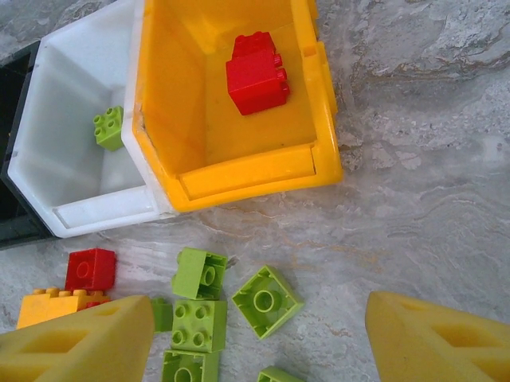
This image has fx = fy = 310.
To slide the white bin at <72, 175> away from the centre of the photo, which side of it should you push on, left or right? right
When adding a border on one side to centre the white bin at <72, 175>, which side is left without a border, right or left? right
